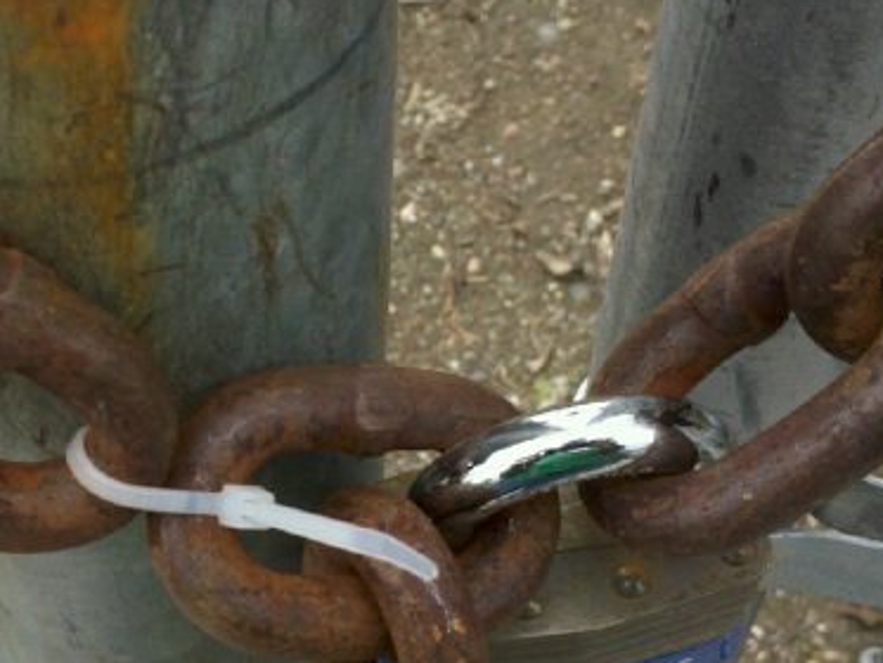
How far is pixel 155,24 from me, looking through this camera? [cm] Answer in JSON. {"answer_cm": 24.8}
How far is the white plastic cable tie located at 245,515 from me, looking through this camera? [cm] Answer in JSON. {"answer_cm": 27.3}
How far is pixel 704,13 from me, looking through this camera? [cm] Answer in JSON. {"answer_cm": 33.1}
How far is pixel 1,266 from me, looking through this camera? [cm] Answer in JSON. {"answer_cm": 25.4}
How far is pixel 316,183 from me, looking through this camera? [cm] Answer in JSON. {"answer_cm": 27.6}
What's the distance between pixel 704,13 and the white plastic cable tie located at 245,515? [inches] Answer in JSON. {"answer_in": 4.3}
